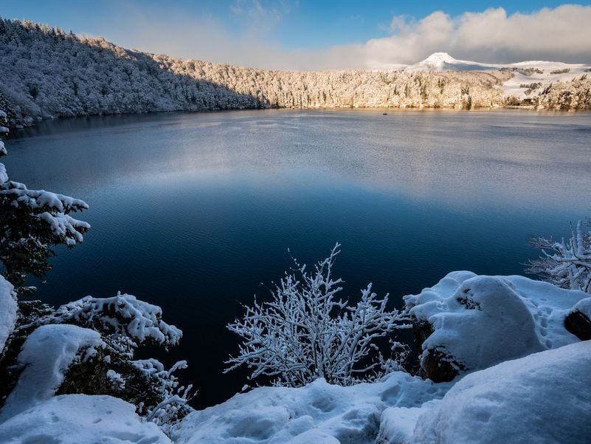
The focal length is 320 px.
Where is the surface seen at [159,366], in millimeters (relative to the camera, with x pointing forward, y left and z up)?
(9492, 4108, -4402)

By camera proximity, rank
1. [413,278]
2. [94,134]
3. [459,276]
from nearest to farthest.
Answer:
[459,276]
[413,278]
[94,134]

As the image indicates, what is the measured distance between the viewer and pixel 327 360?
12.5 meters

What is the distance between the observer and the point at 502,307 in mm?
8054

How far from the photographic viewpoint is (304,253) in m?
24.4

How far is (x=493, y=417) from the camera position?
10.0 feet

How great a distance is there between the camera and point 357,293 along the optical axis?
64.1ft

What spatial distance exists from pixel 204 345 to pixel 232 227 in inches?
520

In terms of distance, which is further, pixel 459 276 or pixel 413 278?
pixel 413 278

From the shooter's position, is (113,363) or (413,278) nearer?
(113,363)

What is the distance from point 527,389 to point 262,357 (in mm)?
12182

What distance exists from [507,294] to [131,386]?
9.94m

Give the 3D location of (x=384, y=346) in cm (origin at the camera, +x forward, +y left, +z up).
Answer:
(1679, -493, -688)

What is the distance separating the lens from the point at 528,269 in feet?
64.3

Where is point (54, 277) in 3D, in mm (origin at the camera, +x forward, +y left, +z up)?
(22004, 16391, -3848)

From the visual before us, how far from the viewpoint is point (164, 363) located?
15.9 meters

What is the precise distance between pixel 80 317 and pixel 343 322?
9.71 metres

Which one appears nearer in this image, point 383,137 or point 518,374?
point 518,374

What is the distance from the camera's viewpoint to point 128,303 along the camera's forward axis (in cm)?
706

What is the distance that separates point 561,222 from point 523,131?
60.8 metres

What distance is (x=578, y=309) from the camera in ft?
23.7

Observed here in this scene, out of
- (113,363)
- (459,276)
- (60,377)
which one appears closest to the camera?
(60,377)

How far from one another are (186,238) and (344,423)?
23.0m
